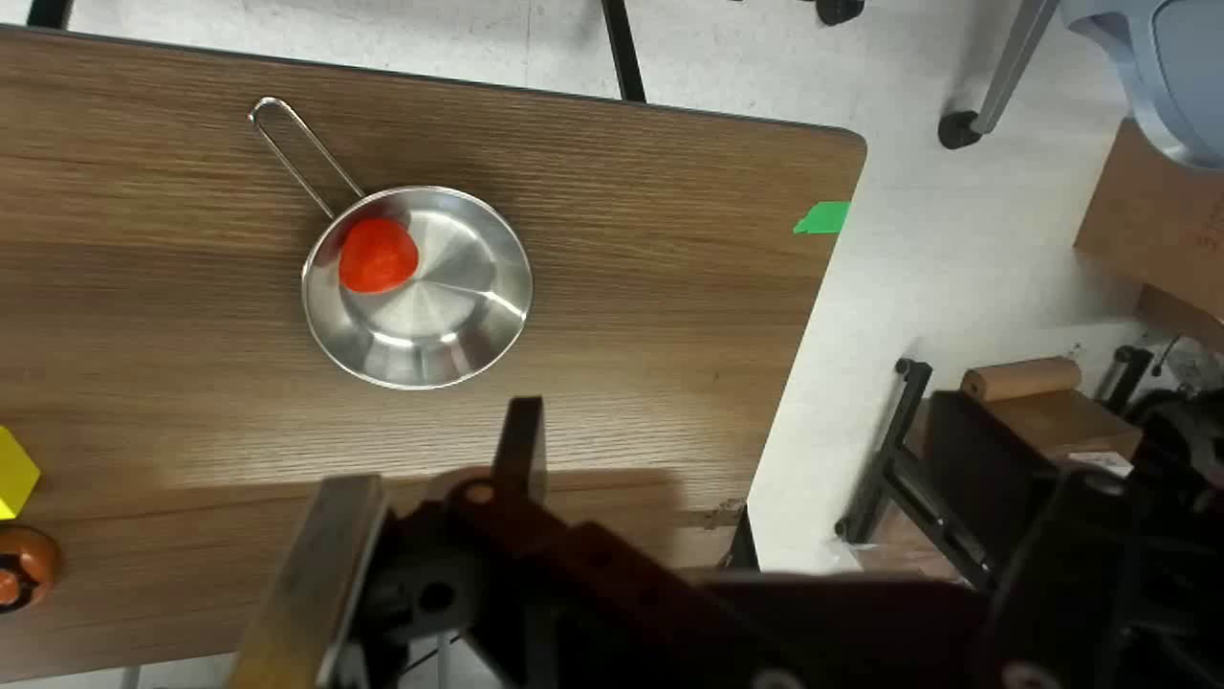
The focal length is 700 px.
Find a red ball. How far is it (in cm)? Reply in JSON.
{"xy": [380, 255], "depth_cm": 39.1}
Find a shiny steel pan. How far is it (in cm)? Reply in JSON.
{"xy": [430, 324], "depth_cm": 45.2}
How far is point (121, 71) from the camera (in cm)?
34.2
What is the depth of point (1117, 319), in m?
1.755
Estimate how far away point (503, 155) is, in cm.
41.8
